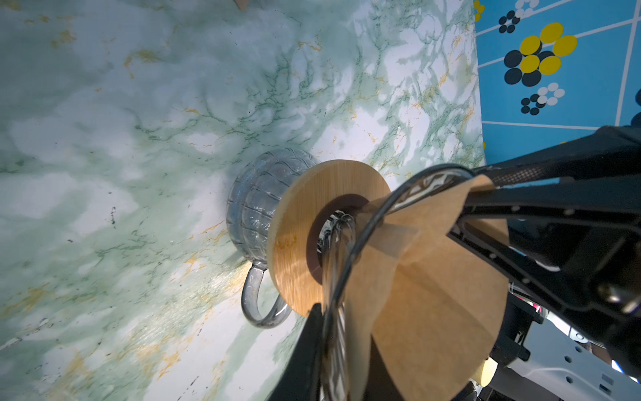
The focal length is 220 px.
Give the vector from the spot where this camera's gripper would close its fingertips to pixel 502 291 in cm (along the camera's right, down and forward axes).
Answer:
(8.7, 0.0, 2.1)

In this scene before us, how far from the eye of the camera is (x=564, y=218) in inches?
3.29

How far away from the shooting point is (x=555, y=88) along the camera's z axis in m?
0.40

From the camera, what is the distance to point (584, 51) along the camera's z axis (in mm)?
354

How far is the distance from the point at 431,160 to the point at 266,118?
27.8 cm

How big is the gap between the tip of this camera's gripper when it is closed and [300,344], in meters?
0.03

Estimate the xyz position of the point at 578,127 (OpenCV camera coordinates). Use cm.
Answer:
(43.1, -9.4, 39.8)

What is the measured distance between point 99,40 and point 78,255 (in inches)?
5.32

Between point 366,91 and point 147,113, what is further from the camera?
point 366,91

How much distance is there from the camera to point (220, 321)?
216 millimetres

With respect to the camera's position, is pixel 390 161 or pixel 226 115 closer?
pixel 226 115

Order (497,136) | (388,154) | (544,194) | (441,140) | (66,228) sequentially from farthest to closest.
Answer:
(497,136) > (441,140) > (388,154) > (66,228) > (544,194)

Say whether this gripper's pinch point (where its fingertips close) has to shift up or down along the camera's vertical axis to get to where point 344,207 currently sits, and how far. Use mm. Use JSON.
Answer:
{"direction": "up", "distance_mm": 38}

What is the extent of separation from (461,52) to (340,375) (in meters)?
0.46

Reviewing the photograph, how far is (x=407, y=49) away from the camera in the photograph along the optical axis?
30.7 centimetres

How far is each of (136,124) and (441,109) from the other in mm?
389

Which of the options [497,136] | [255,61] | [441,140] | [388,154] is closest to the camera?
[255,61]

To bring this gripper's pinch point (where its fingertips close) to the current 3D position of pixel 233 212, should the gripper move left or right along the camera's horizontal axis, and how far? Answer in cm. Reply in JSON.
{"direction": "left", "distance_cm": 8.5}

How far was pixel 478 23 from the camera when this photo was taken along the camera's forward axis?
0.44 metres

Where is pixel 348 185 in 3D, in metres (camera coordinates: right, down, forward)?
(0.009, 0.000, 0.144)

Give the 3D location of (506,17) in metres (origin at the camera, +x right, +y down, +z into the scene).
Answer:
(0.309, -0.280, 0.403)

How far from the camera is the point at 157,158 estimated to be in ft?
0.56

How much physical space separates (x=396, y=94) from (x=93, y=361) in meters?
0.38

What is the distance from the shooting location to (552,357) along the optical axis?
0.26 m

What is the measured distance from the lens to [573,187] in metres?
0.08

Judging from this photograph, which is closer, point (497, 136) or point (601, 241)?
point (601, 241)

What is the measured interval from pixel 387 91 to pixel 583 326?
0.27m
